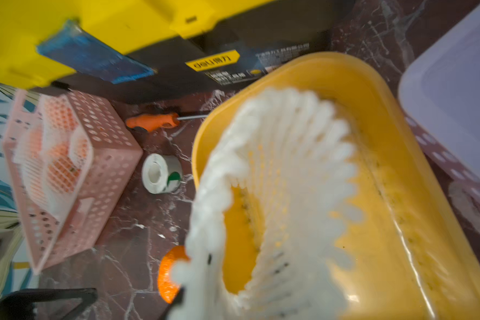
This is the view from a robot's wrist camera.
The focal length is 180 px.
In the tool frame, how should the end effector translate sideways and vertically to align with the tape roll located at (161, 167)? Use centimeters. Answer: The in-plane displacement from the gripper axis to the tape roll located at (161, 167) amounts to 11.6 cm left and 4.2 cm down.
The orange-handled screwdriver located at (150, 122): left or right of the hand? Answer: My answer: left.
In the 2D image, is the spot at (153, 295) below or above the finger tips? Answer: The spot at (153, 295) appears below the finger tips in the 2D image.
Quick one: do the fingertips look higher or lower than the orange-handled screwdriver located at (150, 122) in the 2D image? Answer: In the 2D image, the fingertips appear lower than the orange-handled screwdriver located at (150, 122).
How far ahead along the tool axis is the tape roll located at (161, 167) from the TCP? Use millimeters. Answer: Approximately 159 mm.
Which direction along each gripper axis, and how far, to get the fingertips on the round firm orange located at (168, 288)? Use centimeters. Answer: Move the gripper 8.9 cm left, 14.1 cm down and 6.4 cm forward.
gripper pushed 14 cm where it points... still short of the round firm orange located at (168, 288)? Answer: No
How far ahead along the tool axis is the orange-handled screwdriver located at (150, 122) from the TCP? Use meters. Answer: I'd say 0.205 m.
